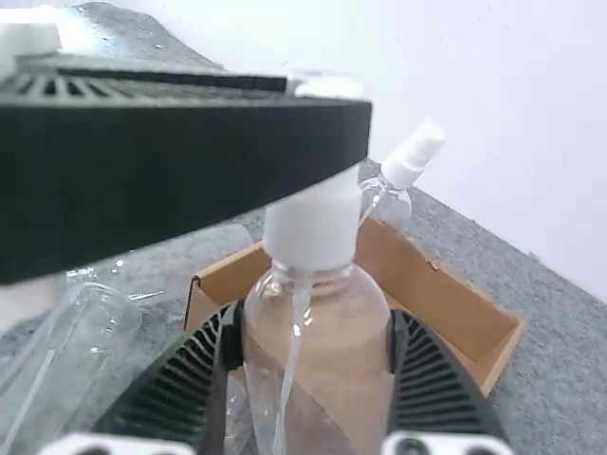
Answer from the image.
> Which is further into the scene, the point at x=314, y=244 or the point at x=373, y=245?
point at x=373, y=245
> Which is further into the scene, the point at x=424, y=407 or the point at x=540, y=326?
point at x=540, y=326
> Which is further into the scene, the point at x=161, y=62 or the point at x=426, y=359?
point at x=161, y=62
> Estimate the distance between the camera and the point at x=242, y=266. (Unit: centimetres) Leave out the unit.
26.6
> For the log: distance between the point at x=424, y=407 and the point at x=373, y=245 in centimetres? Leave out the unit.
25.0
> what is distance between the point at x=242, y=266 and the point at x=161, y=62
(Unit: centimetres) Leave out the unit.
41.9
> Checking: how far is the point at x=314, y=244 from the point at x=426, y=359 in centimetres? Leave out the unit.
3.9
